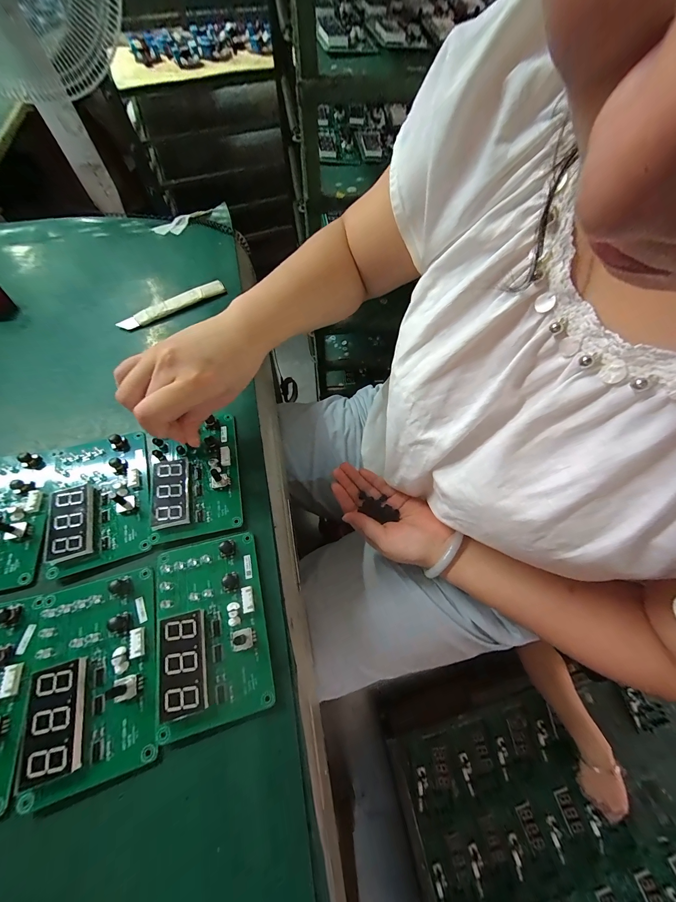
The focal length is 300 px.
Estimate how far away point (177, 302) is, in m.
0.383
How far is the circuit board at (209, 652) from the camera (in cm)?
22.5
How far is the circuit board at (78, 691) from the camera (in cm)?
20.9
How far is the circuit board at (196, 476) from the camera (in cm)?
27.9
